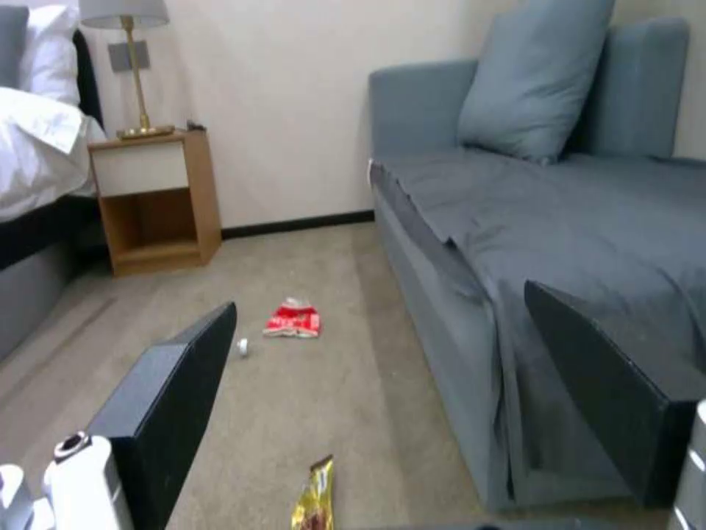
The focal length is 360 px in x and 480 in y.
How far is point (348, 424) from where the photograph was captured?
74.8 centimetres

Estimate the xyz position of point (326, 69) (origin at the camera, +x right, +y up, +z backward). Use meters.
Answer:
(-0.128, 0.703, -1.768)

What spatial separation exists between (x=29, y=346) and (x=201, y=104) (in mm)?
1033

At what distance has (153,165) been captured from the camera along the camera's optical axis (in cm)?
148.4

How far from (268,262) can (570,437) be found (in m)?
1.32

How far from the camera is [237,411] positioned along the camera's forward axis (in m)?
0.81

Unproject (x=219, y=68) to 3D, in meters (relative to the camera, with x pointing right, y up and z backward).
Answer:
(-0.642, 0.696, -1.730)

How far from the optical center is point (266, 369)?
3.054 ft

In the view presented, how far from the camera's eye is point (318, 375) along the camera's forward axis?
88.9cm

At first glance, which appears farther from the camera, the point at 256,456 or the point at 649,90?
the point at 649,90

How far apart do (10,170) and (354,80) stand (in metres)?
1.34

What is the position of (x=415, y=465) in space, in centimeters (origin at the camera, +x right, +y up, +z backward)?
(11.3, -27.5, -64.7)

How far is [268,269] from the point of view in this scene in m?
1.52

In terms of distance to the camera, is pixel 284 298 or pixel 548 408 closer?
pixel 548 408

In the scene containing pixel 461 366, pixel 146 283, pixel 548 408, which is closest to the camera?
pixel 548 408

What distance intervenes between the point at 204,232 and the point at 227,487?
1179mm

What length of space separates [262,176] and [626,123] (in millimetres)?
1499

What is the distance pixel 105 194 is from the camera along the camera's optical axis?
149.3 centimetres

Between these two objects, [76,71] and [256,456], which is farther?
[76,71]

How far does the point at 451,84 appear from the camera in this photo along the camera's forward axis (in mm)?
1654

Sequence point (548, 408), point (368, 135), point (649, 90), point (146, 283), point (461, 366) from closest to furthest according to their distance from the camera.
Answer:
point (548, 408), point (461, 366), point (649, 90), point (146, 283), point (368, 135)

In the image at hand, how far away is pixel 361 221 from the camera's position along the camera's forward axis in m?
1.96

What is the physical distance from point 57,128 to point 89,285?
542 mm
